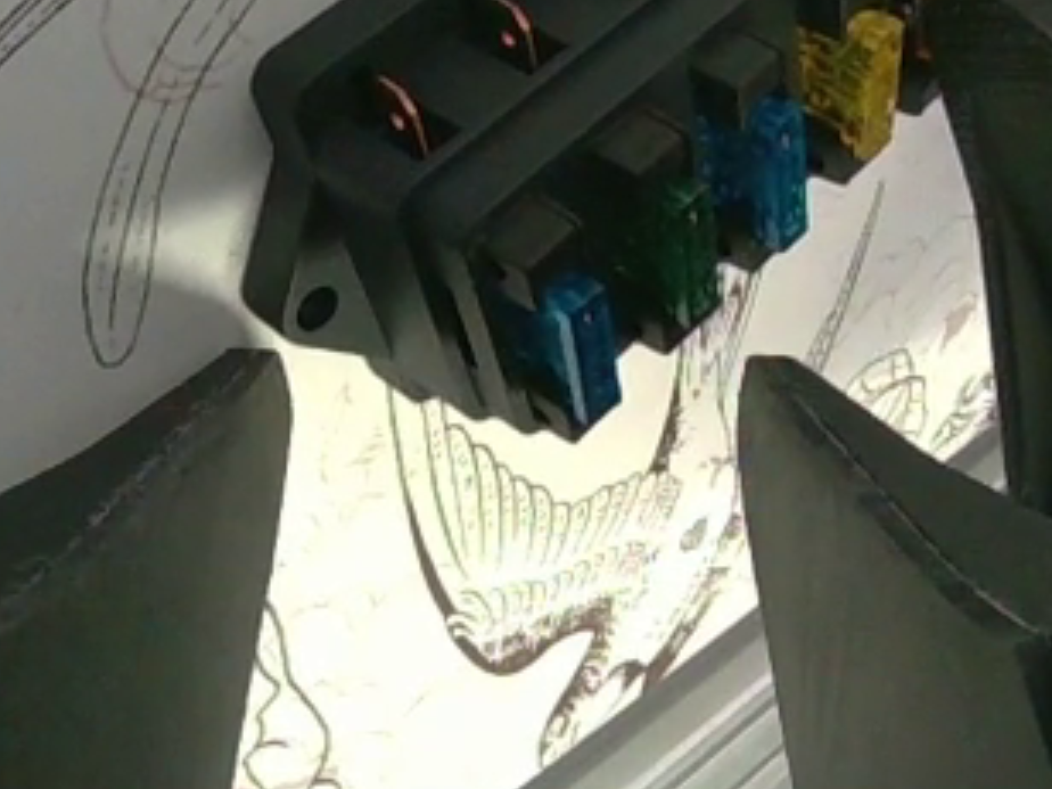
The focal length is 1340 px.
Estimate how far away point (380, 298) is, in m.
0.142
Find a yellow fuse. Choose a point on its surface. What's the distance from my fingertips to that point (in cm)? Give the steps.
Where the fingertips would meet: pixel (464, 378), depth ~ 15.0 cm
Yellow fuse: pixel (848, 73), depth ~ 15.1 cm
Forward = object depth - fingertip depth = 15.1 - 15.0 = 0.1 cm
Right of the fingertips ~ 4.3 cm
Down from the fingertips ~ -3.4 cm
Distance = sqrt(forward**2 + right**2 + down**2) = sqrt(0.1**2 + 4.3**2 + (-3.4)**2) = 5.5 cm
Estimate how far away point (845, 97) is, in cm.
15.3
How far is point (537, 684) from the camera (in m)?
0.242
